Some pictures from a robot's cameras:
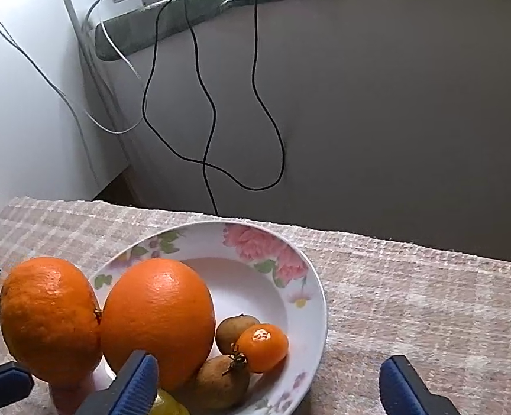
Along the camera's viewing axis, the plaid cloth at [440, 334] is 186mm out.
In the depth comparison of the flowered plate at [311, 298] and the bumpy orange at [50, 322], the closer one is the bumpy orange.
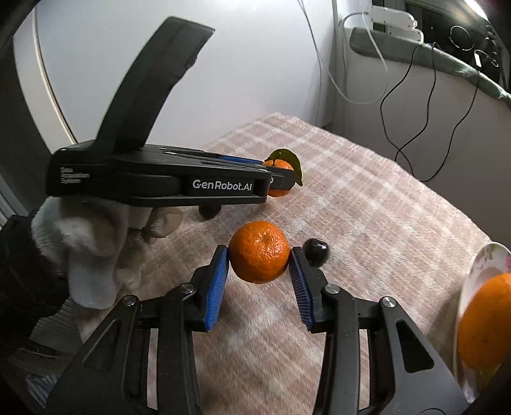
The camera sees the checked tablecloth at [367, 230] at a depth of 171mm.
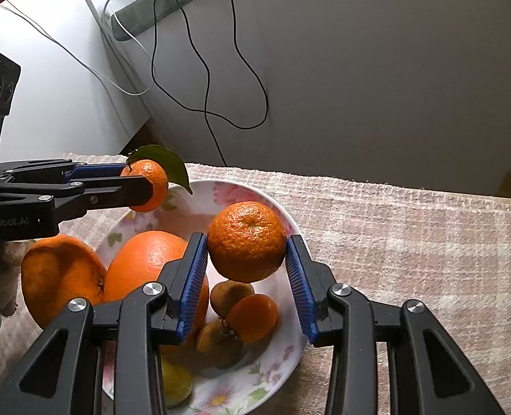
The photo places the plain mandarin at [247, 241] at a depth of 109mm.
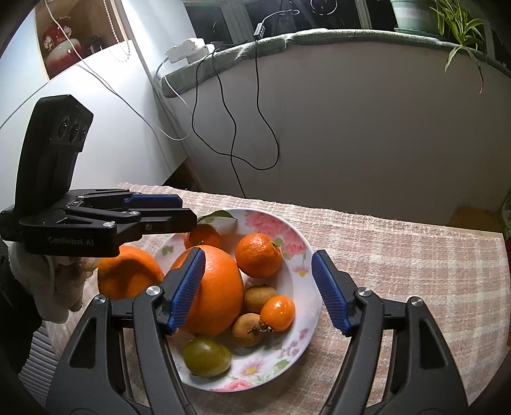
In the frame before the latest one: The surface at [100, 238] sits 243mm from the camera.
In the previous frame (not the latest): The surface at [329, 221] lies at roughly 184mm from the camera.
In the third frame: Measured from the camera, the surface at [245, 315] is 123mm away.
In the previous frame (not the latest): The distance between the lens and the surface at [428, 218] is 157mm.
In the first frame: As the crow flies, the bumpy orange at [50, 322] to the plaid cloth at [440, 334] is 213mm.
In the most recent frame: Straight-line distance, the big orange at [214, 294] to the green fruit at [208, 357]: 48mm.
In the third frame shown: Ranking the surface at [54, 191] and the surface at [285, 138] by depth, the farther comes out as the surface at [285, 138].
